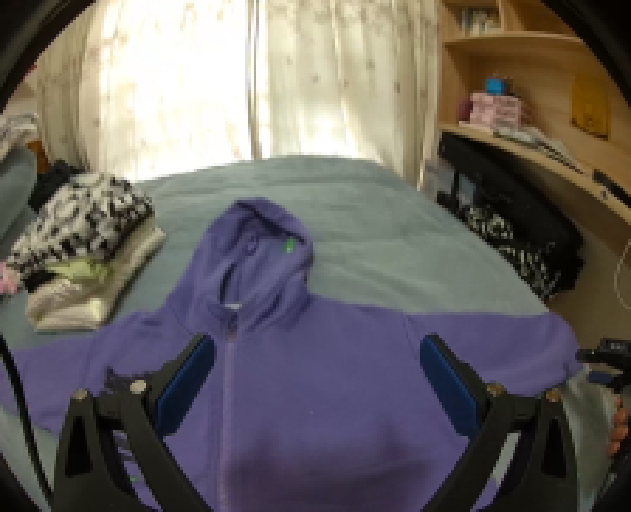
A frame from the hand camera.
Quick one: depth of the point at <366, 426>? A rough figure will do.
0.20 meters.
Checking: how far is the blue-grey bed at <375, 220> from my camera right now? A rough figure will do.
0.56 meters.
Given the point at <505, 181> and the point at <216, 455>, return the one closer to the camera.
The point at <216, 455>.
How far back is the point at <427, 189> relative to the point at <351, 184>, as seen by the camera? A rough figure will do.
0.39 meters.
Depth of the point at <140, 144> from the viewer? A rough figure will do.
0.89 meters.
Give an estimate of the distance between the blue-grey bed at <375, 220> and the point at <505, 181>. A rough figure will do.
0.57 meters.
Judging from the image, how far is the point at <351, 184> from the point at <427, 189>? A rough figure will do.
0.64 meters.
